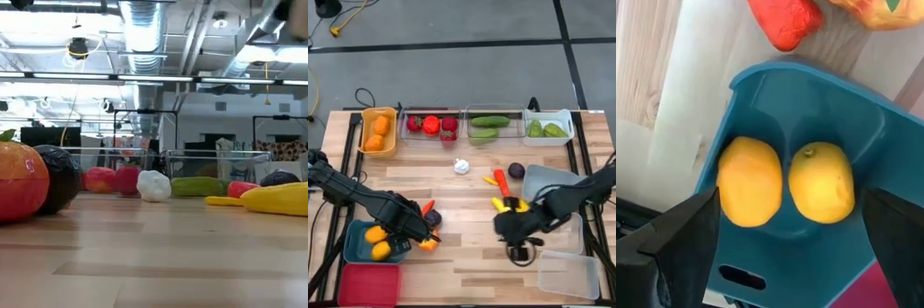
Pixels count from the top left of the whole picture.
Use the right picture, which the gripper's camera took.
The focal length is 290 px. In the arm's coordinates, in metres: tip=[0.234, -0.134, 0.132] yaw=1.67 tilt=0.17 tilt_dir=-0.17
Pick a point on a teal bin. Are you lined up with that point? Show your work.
Teal bin: pixel (869, 131)
Spot straight below the gripper: (785, 88)
Offset right in the picture ≈ 0.073 m
Offset up in the picture ≈ -0.036 m
Picture right, in the arm's axes = (cos(yaw), sin(yaw)) = (cos(1.67), sin(1.67)) = (-0.099, 0.995)
Picture up, in the arm's axes = (-sin(yaw), cos(yaw)) = (-0.995, -0.099)
Move = offset right · picture right + offset up · picture up = 0.073 · (-0.099, 0.995) + (-0.036) · (-0.995, -0.099) = (0.029, 0.076) m
Goal = tip + move = (0.234, -0.134) + (0.029, 0.076) = (0.263, -0.058) m
Length of the move = √(0.029² + 0.076²) = 0.081 m
Lined up (within 0.02 m)? 0.081 ≥ 0.02, so no
